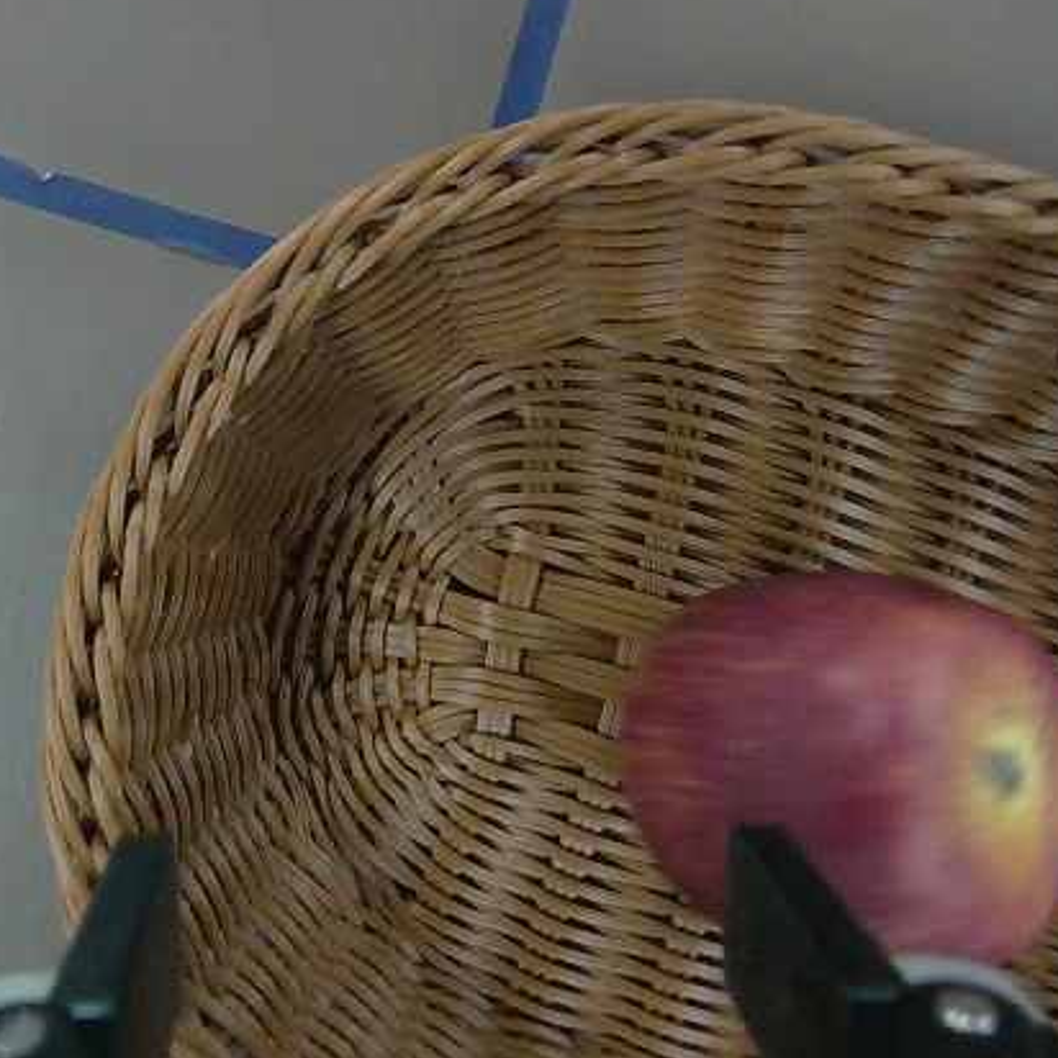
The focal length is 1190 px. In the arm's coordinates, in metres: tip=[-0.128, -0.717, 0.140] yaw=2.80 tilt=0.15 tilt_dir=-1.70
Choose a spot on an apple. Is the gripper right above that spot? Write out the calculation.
Apple: pixel (864, 710)
Where the gripper would land: (429, 714)
Offset right in the picture ≈ 0.078 m
Offset up in the picture ≈ 0.011 m
Picture right, in the arm's axes = (cos(yaw), sin(yaw)) = (cos(2.80), sin(2.80)) = (-0.942, 0.335)
Picture up, in the arm's axes = (-sin(yaw), cos(yaw)) = (-0.335, -0.942)
Move = offset right × picture right + offset up × picture up = 0.078 × (-0.942, 0.335) + 0.011 × (-0.335, -0.942) = (-0.077, 0.016) m
Goal = tip + move = (-0.128, -0.717) + (-0.077, 0.016) = (-0.205, -0.701) m
Length of the move = √((-0.077)² + 0.016²) = 0.079 m
Lined up (within 0.02 m)? 0.079 ≥ 0.02, so no
